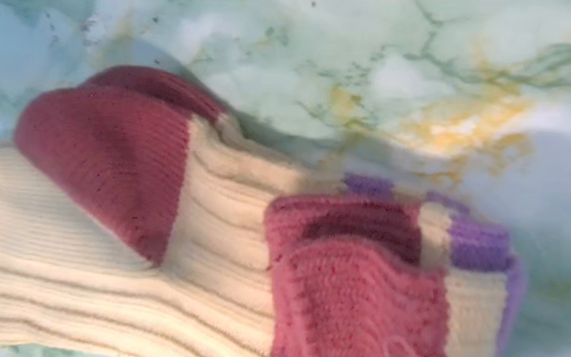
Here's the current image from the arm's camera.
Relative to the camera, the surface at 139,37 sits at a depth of 0.15 metres.
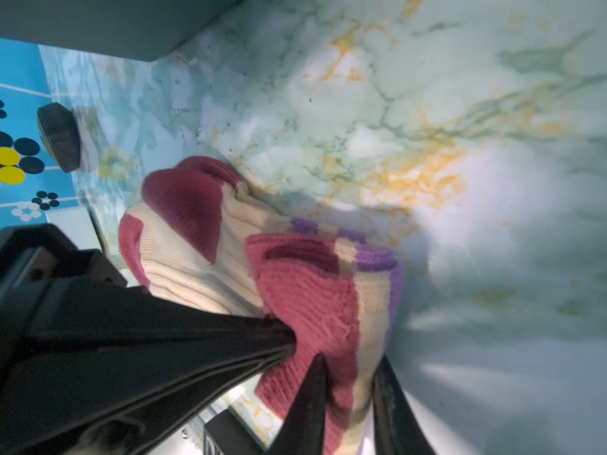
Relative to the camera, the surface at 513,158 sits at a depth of 0.05 metres.
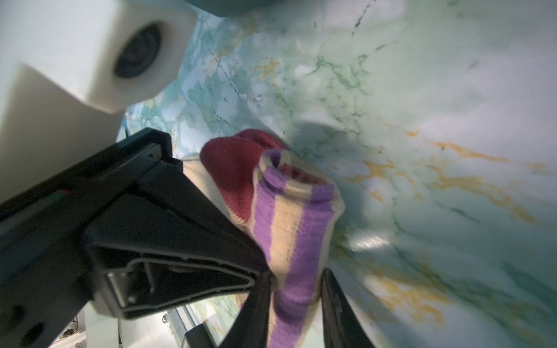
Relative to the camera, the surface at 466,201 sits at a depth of 0.07 metres.
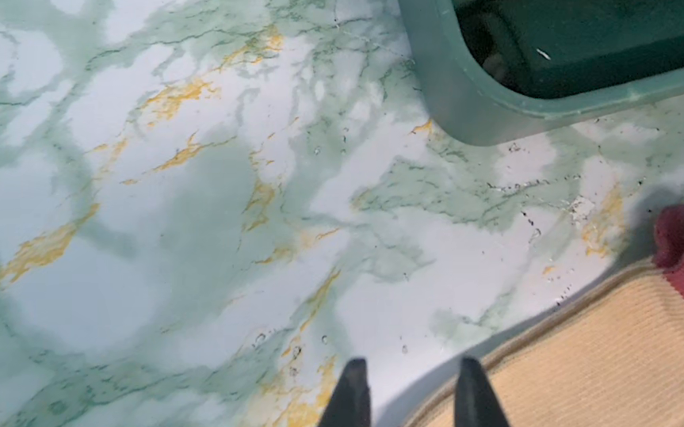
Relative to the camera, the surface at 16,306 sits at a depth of 0.22 metres.
